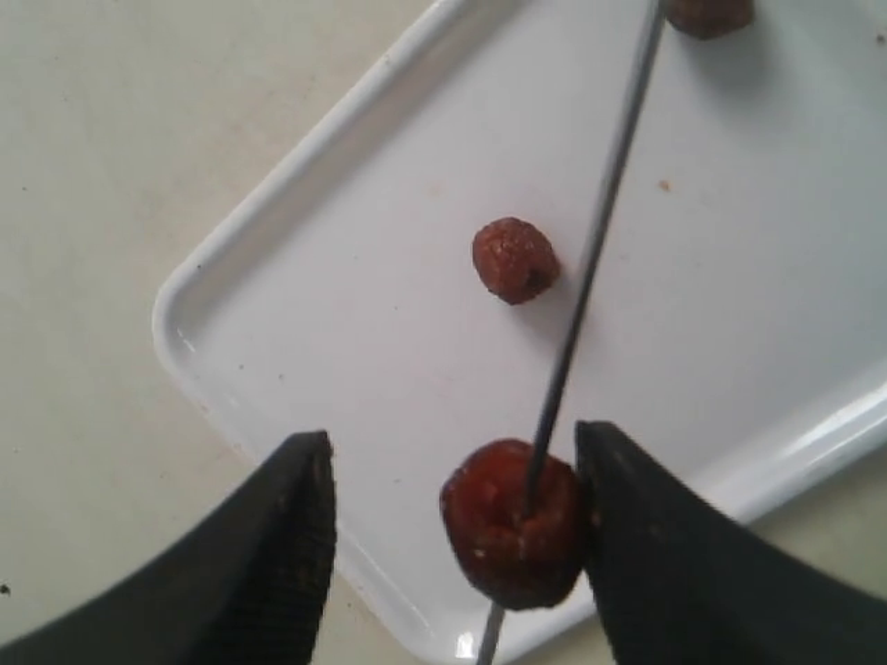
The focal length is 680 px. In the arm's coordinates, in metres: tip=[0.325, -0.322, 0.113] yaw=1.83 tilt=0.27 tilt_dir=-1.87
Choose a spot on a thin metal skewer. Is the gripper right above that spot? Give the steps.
Thin metal skewer: at (589, 265)
Where the gripper would land: (450, 483)
Offset right in the image ≈ 0.021 m
Offset up in the image ≈ 0.020 m
Image right, in the arm's axes = (cos(yaw), sin(yaw)) = (cos(1.83), sin(1.83)) = (-0.256, 0.967)
Image up, in the arm's axes = (-sin(yaw), cos(yaw)) = (-0.967, -0.256)
Move = offset right · image right + offset up · image up = 0.021 · (-0.256, 0.967) + 0.020 · (-0.967, -0.256) = (-0.025, 0.015) m
New position = tip + move = (0.325, -0.322) + (-0.025, 0.015) = (0.300, -0.307) m
Length of the move = √((-0.025)² + 0.015²) = 0.029 m
Lined up (within 0.02 m)? 0.029 ≥ 0.02, so no
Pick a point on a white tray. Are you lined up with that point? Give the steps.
White tray: at (348, 319)
Where the gripper would land: (450, 483)
Offset right in the image ≈ -0.065 m
Offset up in the image ≈ -0.003 m
Image right, in the arm's axes = (cos(yaw), sin(yaw)) = (cos(1.83), sin(1.83)) = (-0.256, 0.967)
Image up, in the arm's axes = (-sin(yaw), cos(yaw)) = (-0.967, -0.256)
Move = offset right · image right + offset up · image up = -0.065 · (-0.256, 0.967) + (-0.003) · (-0.967, -0.256) = (0.020, -0.062) m
New position = tip + move = (0.325, -0.322) + (0.020, -0.062) = (0.345, -0.384) m
Length of the move = √(0.020² + (-0.062)²) = 0.065 m
Lined up (within 0.02 m)? 0.065 ≥ 0.02, so no
